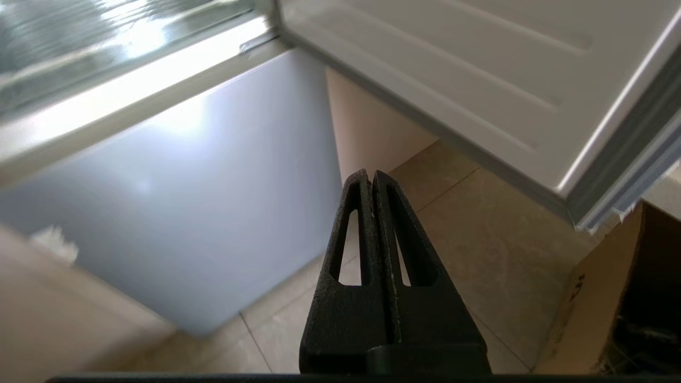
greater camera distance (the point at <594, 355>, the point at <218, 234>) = the point at <218, 234>
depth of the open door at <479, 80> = 37.5 cm
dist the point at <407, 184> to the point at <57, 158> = 109.5 cm
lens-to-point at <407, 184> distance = 137.5 cm
